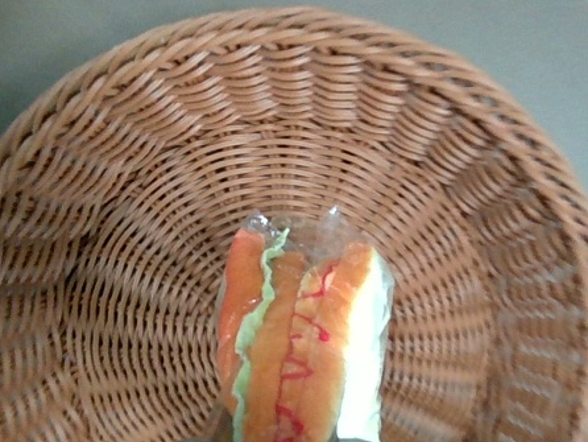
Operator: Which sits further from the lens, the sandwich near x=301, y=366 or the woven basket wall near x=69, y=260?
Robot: Farther: the woven basket wall
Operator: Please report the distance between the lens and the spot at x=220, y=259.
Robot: It's about 25.1 cm away.
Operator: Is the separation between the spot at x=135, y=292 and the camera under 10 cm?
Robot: no
